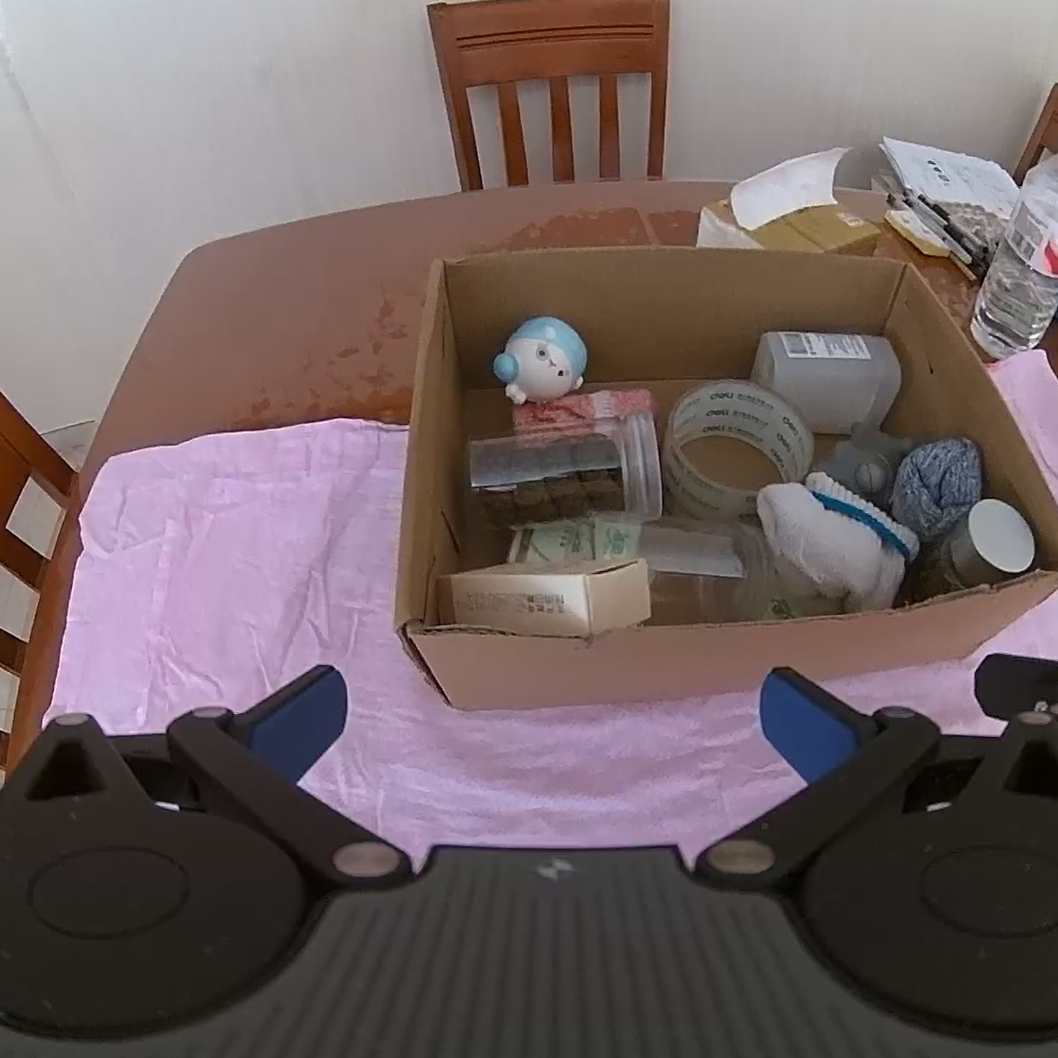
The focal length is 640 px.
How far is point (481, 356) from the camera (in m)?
0.383
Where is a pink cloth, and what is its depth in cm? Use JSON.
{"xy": [236, 562], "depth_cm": 34.5}
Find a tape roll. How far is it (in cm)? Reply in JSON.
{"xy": [724, 408], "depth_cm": 36.4}
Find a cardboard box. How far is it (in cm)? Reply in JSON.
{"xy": [587, 597], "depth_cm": 21.4}
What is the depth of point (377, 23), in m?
0.771
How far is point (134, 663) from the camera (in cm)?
30.8
